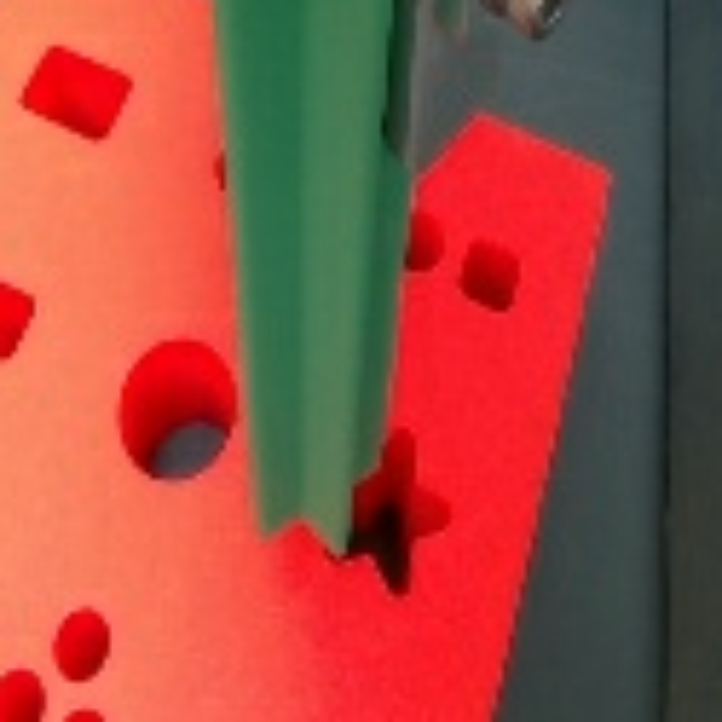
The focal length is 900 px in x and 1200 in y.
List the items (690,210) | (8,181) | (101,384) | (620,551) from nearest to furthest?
(101,384)
(8,181)
(620,551)
(690,210)

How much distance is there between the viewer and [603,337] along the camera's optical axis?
0.345 metres

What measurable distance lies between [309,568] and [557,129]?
0.625 ft

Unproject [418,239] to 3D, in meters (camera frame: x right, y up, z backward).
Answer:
(0.020, 0.032, -0.309)

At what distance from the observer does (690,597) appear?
303mm

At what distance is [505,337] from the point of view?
0.946 ft

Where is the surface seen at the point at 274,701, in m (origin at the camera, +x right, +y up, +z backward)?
(-0.023, -0.067, -0.249)

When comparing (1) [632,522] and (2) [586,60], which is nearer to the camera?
(1) [632,522]

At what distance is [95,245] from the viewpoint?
29.1 centimetres

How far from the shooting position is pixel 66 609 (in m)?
0.253

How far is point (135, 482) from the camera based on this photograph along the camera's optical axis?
0.266 m

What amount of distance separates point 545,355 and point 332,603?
8.9cm

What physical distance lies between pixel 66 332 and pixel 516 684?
167mm

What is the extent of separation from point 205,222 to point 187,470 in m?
0.065

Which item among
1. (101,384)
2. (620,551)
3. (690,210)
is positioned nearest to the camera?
(101,384)

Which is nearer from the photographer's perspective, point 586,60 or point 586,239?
point 586,239

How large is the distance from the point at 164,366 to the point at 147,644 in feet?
0.222

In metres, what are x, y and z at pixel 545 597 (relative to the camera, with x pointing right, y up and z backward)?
(0.061, -0.058, -0.312)

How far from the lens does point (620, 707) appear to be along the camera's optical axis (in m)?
0.302

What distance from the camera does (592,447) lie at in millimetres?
330

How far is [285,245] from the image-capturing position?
0.529 ft

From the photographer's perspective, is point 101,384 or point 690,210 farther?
point 690,210

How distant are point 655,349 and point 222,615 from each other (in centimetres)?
18.2
